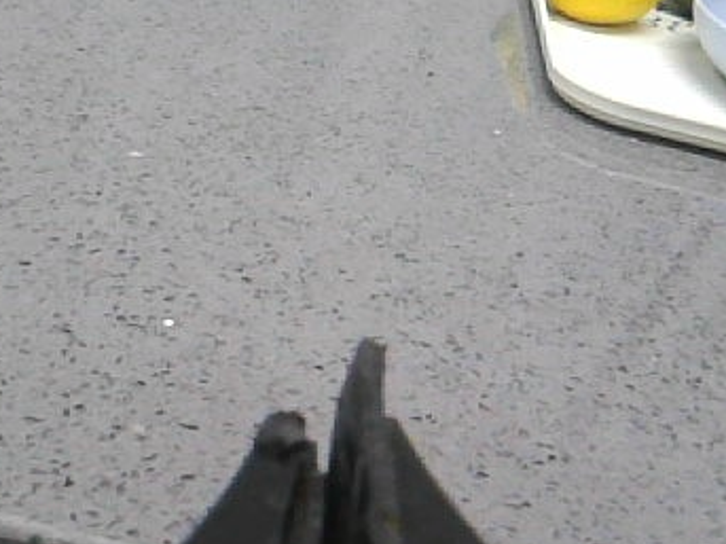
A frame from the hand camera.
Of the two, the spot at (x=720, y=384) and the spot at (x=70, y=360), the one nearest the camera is the spot at (x=70, y=360).
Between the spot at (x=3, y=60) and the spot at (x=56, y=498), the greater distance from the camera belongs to the spot at (x=3, y=60).
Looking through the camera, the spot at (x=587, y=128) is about forty-two centimetres away.
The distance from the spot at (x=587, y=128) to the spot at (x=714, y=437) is nineteen centimetres.
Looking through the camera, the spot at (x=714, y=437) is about twenty-five centimetres away.
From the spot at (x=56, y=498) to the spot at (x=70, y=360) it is four centimetres.
